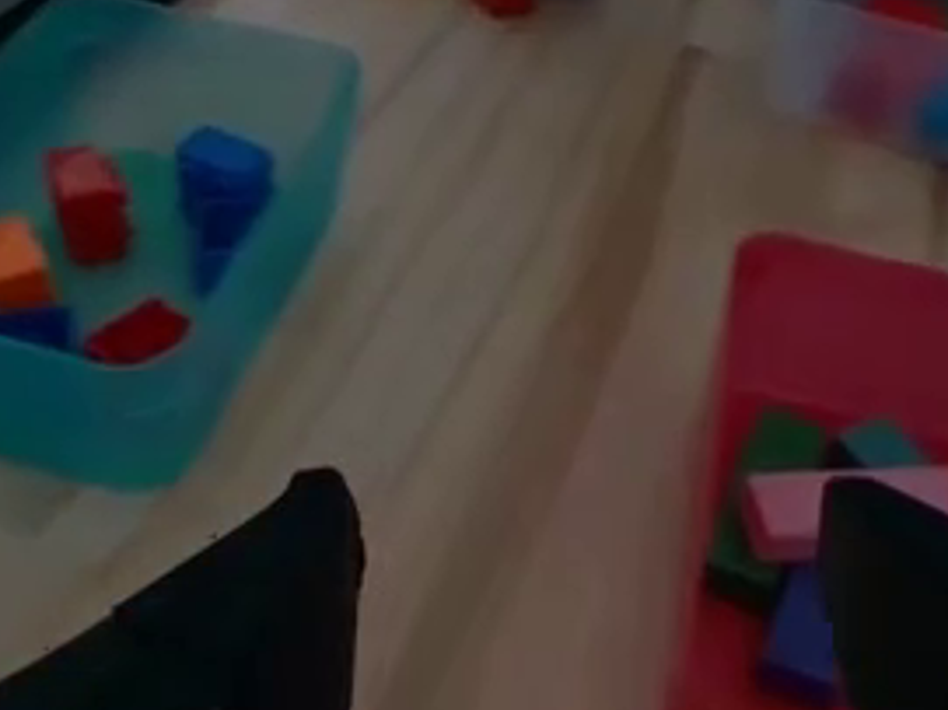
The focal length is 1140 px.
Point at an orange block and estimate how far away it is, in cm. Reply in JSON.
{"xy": [12, 278], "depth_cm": 37.4}
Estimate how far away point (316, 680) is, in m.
0.085
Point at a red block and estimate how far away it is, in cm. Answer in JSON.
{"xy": [89, 194], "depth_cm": 41.0}
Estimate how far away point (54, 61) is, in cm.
44.0
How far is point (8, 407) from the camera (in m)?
0.333
